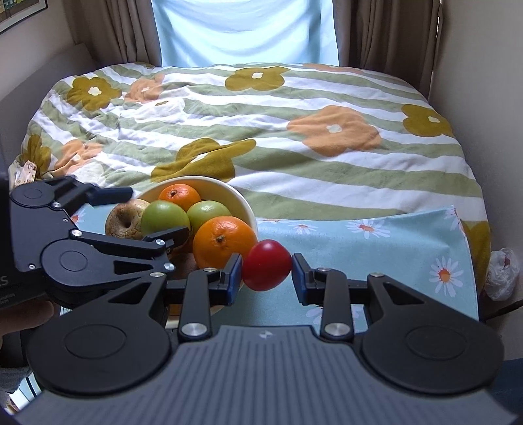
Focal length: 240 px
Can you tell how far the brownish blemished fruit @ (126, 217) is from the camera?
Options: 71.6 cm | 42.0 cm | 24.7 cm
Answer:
24.7 cm
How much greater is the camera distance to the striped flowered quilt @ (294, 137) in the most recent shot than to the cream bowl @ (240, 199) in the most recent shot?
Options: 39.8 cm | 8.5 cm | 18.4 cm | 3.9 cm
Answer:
39.8 cm
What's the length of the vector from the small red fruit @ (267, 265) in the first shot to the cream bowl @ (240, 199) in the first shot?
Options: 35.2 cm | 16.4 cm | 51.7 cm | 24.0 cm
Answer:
16.4 cm
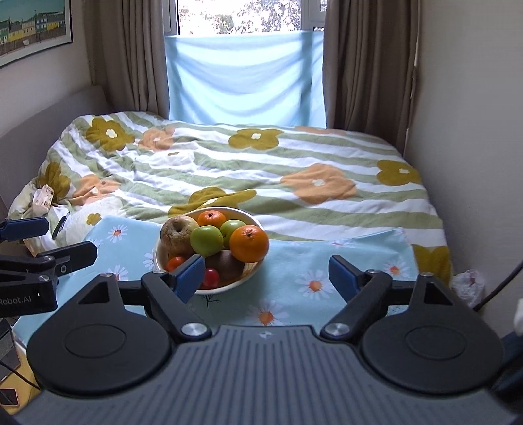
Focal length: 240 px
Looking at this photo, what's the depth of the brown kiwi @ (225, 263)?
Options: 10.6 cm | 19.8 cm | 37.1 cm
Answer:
37.1 cm
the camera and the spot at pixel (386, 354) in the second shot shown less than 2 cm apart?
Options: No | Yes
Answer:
No
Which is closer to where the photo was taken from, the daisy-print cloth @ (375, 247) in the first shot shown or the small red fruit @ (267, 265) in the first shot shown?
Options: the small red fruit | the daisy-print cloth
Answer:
the small red fruit
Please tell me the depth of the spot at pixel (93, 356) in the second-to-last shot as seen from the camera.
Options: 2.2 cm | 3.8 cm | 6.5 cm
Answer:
3.8 cm
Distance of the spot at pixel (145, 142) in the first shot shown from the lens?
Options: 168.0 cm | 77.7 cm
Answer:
77.7 cm
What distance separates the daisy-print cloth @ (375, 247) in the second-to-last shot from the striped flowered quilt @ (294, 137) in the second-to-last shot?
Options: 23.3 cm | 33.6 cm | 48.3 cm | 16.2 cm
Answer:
48.3 cm
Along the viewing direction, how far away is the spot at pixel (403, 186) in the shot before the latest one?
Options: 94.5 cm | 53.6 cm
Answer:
53.6 cm
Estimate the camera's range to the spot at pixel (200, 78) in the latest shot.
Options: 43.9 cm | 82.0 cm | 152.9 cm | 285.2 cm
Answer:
152.9 cm
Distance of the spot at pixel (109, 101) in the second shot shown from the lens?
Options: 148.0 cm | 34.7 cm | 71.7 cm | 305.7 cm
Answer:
148.0 cm
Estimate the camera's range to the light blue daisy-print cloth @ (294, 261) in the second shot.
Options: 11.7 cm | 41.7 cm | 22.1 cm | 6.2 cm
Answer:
41.7 cm
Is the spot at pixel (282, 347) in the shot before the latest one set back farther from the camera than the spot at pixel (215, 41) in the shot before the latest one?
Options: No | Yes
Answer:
No
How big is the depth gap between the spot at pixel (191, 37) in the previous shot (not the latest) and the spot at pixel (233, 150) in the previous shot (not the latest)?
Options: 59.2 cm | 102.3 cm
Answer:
59.2 cm
